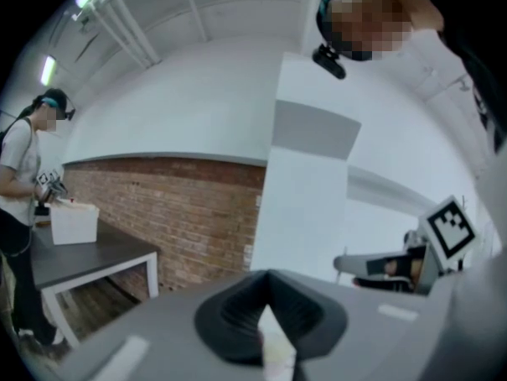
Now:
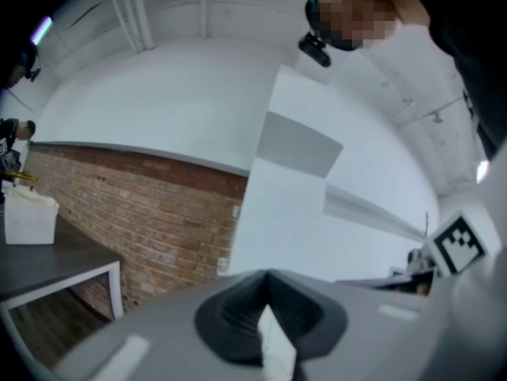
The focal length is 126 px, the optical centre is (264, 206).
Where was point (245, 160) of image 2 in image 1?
[261, 151]
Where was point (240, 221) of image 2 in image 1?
[260, 211]
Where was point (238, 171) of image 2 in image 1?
[256, 162]
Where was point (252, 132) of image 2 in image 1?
[267, 122]
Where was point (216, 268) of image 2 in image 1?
[243, 255]
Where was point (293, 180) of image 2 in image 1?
[312, 165]
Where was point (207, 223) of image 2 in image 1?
[233, 213]
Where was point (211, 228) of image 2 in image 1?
[237, 218]
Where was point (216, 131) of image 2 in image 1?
[232, 127]
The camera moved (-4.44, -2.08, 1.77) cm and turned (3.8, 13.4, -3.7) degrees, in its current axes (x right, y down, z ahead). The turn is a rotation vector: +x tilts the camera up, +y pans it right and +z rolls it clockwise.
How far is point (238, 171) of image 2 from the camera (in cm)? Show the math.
In image 1: (256, 162)
Lens distortion: small
Corrected for the turn = (256, 162) rotated by (-3.8, -13.4, 3.7) degrees = (229, 168)
Shift in x = 229 − 238 = -9 px, too small to triangulate
Depth by eye ≈ 65.4 cm
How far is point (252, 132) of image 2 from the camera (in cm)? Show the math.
In image 1: (267, 122)
Lens distortion: too large to triangulate
Depth by eye ≈ 65.0 cm
